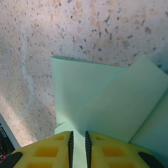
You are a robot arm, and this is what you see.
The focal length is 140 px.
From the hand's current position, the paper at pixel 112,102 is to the right.
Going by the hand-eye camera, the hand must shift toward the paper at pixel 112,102 up.
